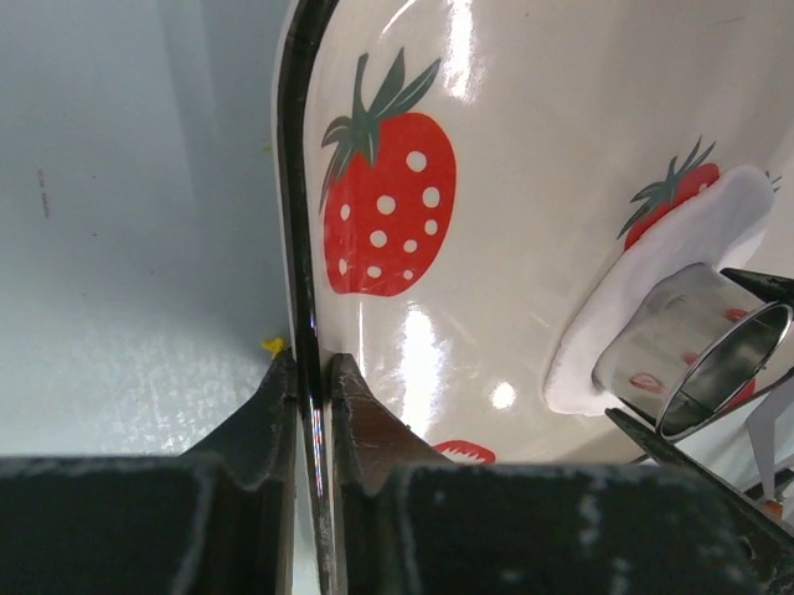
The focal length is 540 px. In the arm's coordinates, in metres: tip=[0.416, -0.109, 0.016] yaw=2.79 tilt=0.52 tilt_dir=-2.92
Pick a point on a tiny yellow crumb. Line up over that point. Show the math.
Tiny yellow crumb: pixel (274, 346)
Going straight down, the gripper lands at: (310, 356)
Gap right in the image ≈ -0.011 m
Gap up in the image ≈ 0.007 m
Image right, in the arm's axes = (cos(yaw), sin(yaw)) = (cos(2.79), sin(2.79)) = (-0.939, 0.344)
Image up, in the arm's axes = (-sin(yaw), cos(yaw)) = (-0.344, -0.939)
Move = gap right × image right + gap up × image up = -0.011 × (-0.939, 0.344) + 0.007 × (-0.344, -0.939) = (0.008, -0.010) m
Target = tip + move = (0.416, -0.109) + (0.008, -0.010) = (0.424, -0.119) m
Distance to move = √(0.008² + (-0.010)²) = 0.013 m
Lined up to begin with (within 0.02 m)? 0.013 < 0.02, so yes
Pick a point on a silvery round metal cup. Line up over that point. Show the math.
Silvery round metal cup: pixel (694, 346)
Going straight down, the gripper lands at: (310, 356)
Gap right in the image ≈ 0.138 m
Gap up in the image ≈ -0.024 m
Image right, in the arm's axes = (cos(yaw), sin(yaw)) = (cos(2.79), sin(2.79)) = (-0.939, 0.344)
Image up, in the arm's axes = (-sin(yaw), cos(yaw)) = (-0.344, -0.939)
Move = gap right × image right + gap up × image up = 0.138 × (-0.939, 0.344) + (-0.024) × (-0.344, -0.939) = (-0.121, 0.070) m
Target = tip + move = (0.416, -0.109) + (-0.121, 0.070) = (0.295, -0.039) m
Distance to move = √((-0.121)² + 0.070²) = 0.140 m
Lined up to begin with (within 0.02 m)? 0.140 ≥ 0.02, so no
